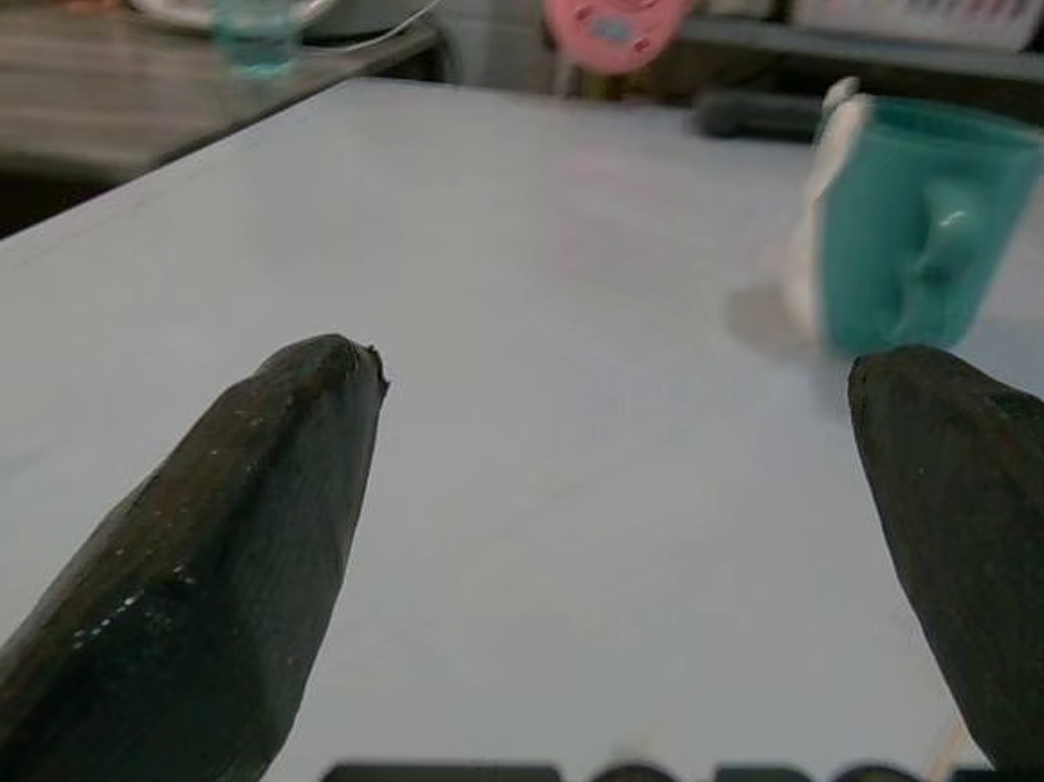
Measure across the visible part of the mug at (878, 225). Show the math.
Real size ≈ 7.5 cm
Opposite edges: (802, 207), (1003, 256)
Size in the image = √((1003 - 802)² + (256 - 207)²) = 207 px
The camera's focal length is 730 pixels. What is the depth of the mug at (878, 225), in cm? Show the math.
Distance from the camera = focal length × real size / size in the image = 730 × 7.5 / 207 = 26.4 cm
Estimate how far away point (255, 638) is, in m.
0.065
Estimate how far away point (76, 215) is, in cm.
37.2
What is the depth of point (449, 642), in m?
0.172
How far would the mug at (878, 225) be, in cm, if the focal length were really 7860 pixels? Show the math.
Distance from the camera = focal length × real size / size in the image = 7860 × 7.5 / 207 = 284.8 cm
